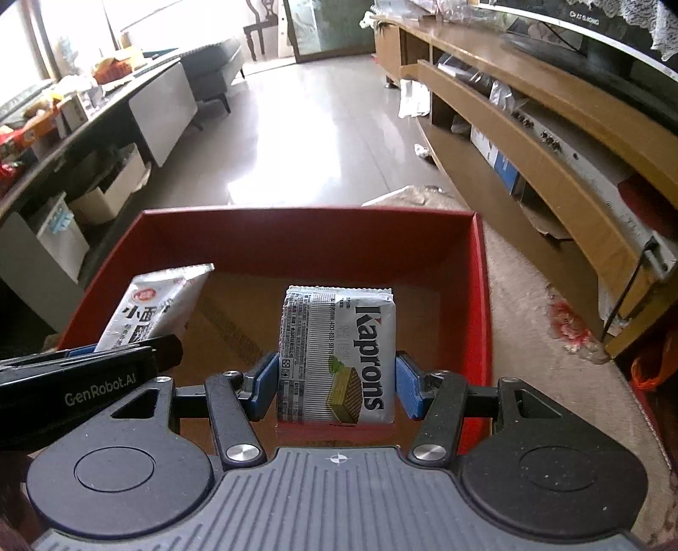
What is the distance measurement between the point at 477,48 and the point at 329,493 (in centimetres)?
58.2

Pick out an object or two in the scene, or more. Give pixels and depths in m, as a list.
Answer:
- red box (480, 296): 0.144 m
- wafer pack (337, 355): 0.125 m

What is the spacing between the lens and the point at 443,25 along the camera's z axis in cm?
60.4

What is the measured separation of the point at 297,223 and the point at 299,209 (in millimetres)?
12

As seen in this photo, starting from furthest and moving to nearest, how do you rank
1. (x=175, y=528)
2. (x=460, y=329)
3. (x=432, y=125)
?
(x=432, y=125), (x=460, y=329), (x=175, y=528)

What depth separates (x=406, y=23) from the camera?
66.7 cm

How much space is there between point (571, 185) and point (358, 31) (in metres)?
2.512

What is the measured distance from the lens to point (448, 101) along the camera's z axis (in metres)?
0.504

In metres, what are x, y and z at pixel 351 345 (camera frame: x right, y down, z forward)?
(0.005, 0.024, 0.126)

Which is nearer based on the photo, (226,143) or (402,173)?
(402,173)

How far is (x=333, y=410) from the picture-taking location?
117 millimetres

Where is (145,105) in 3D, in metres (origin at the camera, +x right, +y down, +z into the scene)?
(-0.623, -0.585, 0.755)

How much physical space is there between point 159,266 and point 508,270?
30.8 centimetres

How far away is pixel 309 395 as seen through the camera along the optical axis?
0.119m

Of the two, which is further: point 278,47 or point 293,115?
point 278,47

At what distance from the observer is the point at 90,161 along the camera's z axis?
624 mm

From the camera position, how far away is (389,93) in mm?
1245

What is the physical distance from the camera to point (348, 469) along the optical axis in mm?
52
